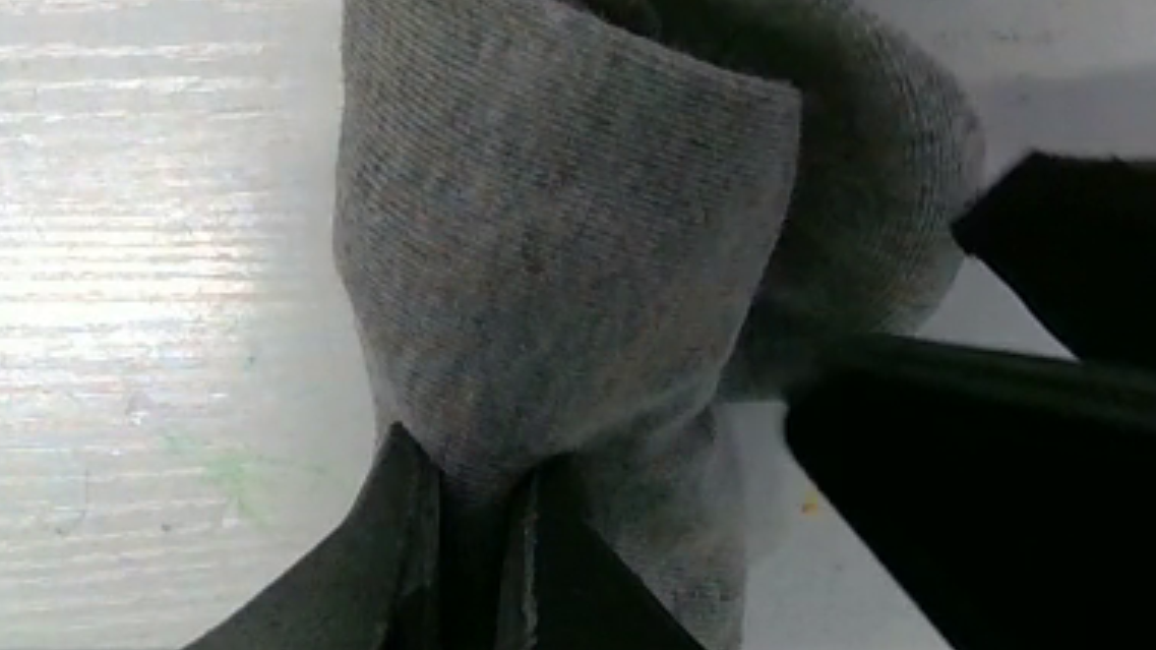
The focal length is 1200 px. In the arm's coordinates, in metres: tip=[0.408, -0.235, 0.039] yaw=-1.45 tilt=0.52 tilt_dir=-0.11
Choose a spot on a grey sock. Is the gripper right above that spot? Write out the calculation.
Grey sock: at (648, 169)
Where the gripper would land: (481, 362)
Error right in the image ≈ 0.014 m
Error up in the image ≈ 0.041 m
Image right, in the arm's axes = (cos(yaw), sin(yaw)) = (cos(-1.45), sin(-1.45)) = (0.121, -0.993)
Image up, in the arm's axes = (-sin(yaw), cos(yaw)) = (0.993, 0.121)
Move = error right * image right + error up * image up = 0.014 * (0.121, -0.993) + 0.041 * (0.993, 0.121) = (0.042, -0.009) m
Goal = tip + move = (0.408, -0.235) + (0.042, -0.009) = (0.450, -0.244) m
Distance to move = sqrt(0.042^2 + (-0.009)^2) = 0.043 m
Lined up (within 0.02 m)? 0.043 >= 0.02, so no
